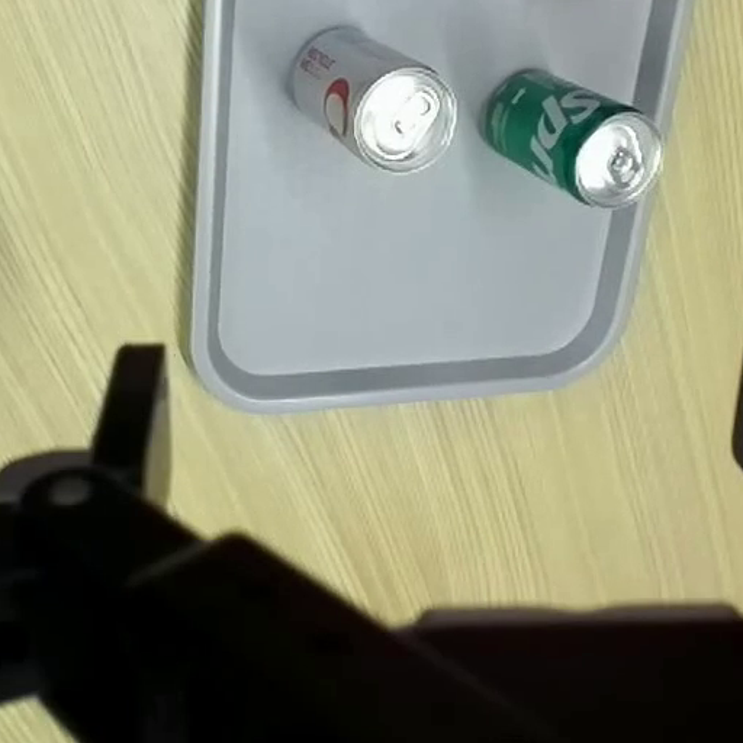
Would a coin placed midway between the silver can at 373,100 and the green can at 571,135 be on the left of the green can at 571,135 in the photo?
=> Yes
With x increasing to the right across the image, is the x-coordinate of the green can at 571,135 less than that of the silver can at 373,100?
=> No
